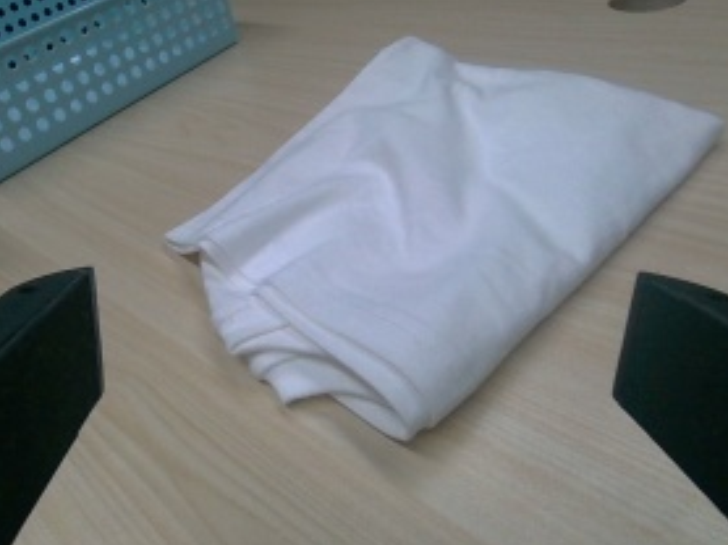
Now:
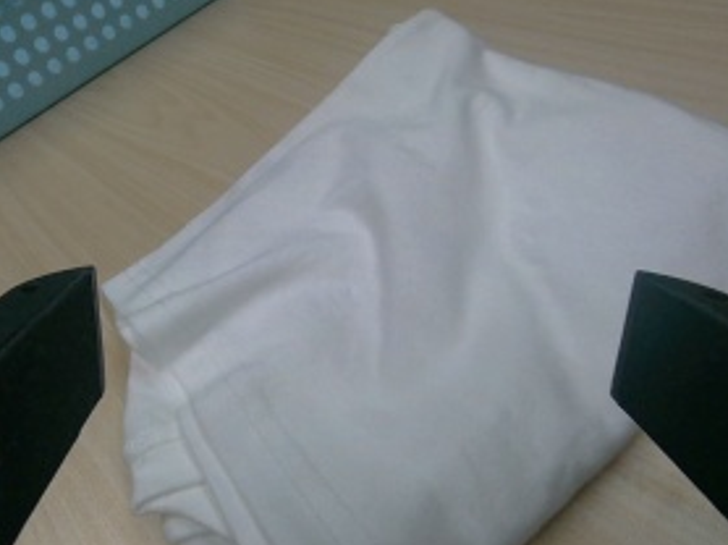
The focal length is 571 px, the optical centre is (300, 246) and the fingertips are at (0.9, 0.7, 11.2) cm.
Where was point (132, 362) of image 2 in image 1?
[204, 273]
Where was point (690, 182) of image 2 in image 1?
[613, 119]
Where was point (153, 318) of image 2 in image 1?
[226, 232]
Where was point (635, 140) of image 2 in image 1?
[572, 99]
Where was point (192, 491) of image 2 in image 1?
[275, 333]
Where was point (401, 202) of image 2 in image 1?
[408, 147]
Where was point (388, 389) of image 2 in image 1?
[415, 257]
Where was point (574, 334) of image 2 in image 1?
[546, 211]
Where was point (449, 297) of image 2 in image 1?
[452, 201]
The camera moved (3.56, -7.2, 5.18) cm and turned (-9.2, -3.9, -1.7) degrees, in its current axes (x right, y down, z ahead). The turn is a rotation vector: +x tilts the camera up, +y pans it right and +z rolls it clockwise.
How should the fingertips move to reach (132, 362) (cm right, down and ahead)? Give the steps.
Match in image 1: (204, 273)
Lens distortion: small
Corrected for the turn = (204, 273) rotated by (9.2, 3.9, 1.7) degrees = (244, 179)
Disparity in y = 179 − 362 = -183 px
Pixels from centre = 179 − 246 = -67 px
Depth = (focal length × move down − pixels from centre × move ahead) / disparity = (571 × (-7.2) − (-67) × 5.18) / (-183) = (-4111.2 − (-347.06)) / (-183) = -3764.14 / (-183) = 20.6 cm
Right of the camera = (x − centre x) × depth / focal length = (132 − 300) × 20.6 / 571 = -6.1 cm
Down from the camera = (y − centre y) × depth / focal length = (362 − 246) × 20.6 / 571 = 4.2 cm
From the fingertips = (right, down, depth) − fingertips = (-6.1, 4.2, 20.6) − (0.9, 0.7, 11.2) = (-7.0, 3.5, 9.4) cm
Would closing now pinch that exact spot? no
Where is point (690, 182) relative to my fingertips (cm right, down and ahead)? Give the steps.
Match in image 1: (613, 119)
Lens distortion: small
Corrected for the turn = (613, 119) rotated by (9.2, 3.9, 1.7) degrees = (689, 22)
Disparity in y = 22 − 182 = -160 px
Pixels from centre = 22 − 246 = -224 px
Depth = (focal length × move down − pixels from centre × move ahead) / disparity = (571 × (-7.2) − (-224) × 5.18) / (-160) = (-4111.2 − (-1160.32)) / (-160) = -2950.88 / (-160) = 18.4 cm
Right of the camera = (x − centre x) × depth / focal length = (690 − 300) × 18.4 / 571 = 12.6 cm
Down from the camera = (y − centre y) × depth / focal length = (182 − 246) × 18.4 / 571 = -2.1 cm
From the fingertips = (right, down, depth) − fingertips = (12.6, -2.1, 18.4) − (0.9, 0.7, 11.2) = (11.7, -2.8, 7.2) cm
Would closing now pinch that exact spot? no
